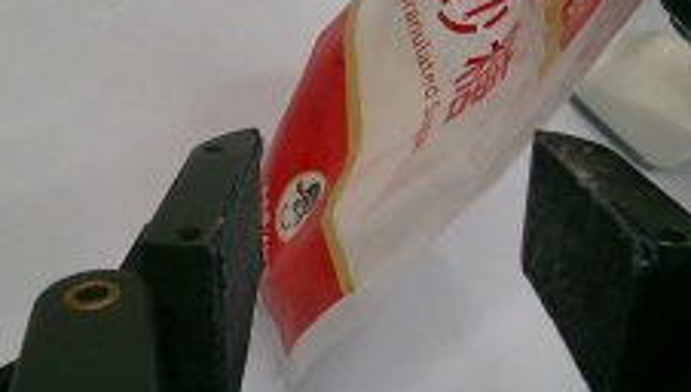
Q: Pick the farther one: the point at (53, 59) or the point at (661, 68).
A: The point at (661, 68)
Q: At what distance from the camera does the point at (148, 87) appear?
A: 9.3 inches
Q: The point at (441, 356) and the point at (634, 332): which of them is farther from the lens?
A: The point at (441, 356)
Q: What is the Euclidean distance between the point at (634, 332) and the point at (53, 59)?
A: 8.2 inches
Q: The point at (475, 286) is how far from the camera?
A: 10.1 inches
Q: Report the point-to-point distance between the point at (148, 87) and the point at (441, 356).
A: 5.5 inches
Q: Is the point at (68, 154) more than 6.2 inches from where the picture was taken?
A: Yes
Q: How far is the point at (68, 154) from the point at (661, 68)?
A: 9.9 inches
